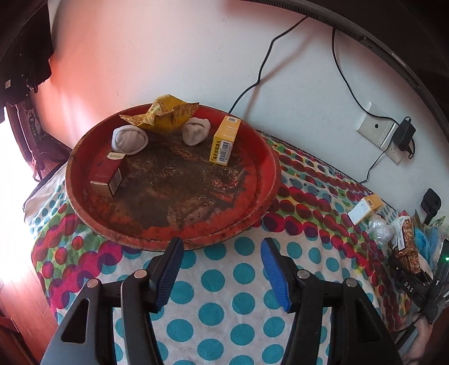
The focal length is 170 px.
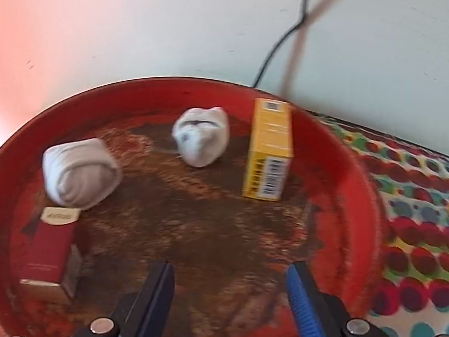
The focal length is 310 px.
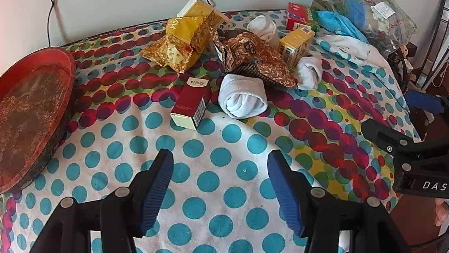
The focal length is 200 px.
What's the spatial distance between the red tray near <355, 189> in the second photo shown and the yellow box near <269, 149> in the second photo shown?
Approx. 8.8 centimeters
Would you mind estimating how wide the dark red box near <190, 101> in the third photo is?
Approx. 3.7 centimeters
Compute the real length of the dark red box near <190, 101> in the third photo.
Approx. 6.7 centimeters
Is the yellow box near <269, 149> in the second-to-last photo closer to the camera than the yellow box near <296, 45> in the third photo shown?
Yes
